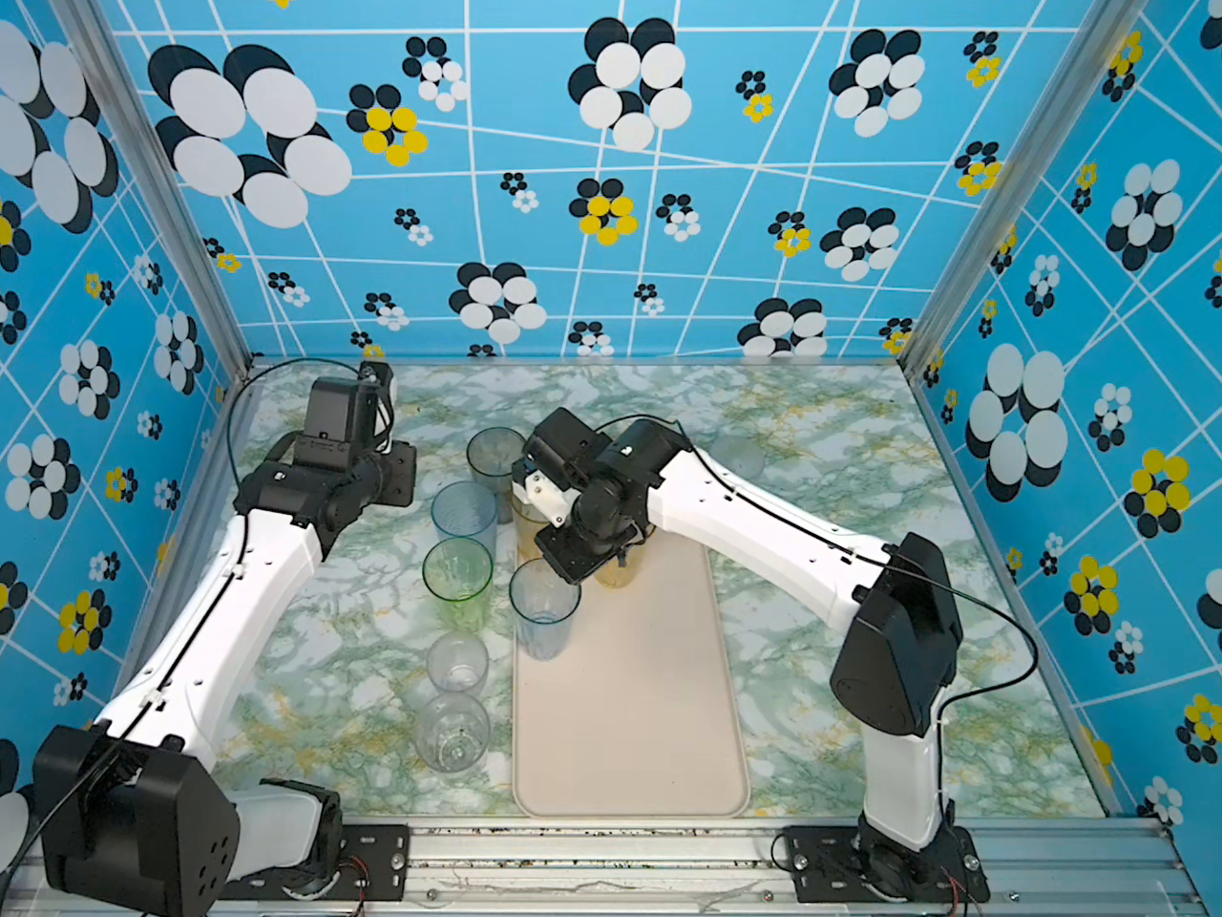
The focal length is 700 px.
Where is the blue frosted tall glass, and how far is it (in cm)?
(463, 508), 94.4 cm
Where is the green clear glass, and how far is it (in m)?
(455, 567), 0.892 m
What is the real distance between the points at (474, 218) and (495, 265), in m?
0.092
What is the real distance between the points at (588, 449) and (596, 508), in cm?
5.9
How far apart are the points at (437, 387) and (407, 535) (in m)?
0.290
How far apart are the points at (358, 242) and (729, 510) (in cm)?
77.1
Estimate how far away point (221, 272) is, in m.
1.130
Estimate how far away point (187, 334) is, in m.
1.114
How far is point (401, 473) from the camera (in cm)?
73.4
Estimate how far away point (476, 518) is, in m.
0.966
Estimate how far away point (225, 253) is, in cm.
109.8
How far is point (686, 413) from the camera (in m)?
1.163
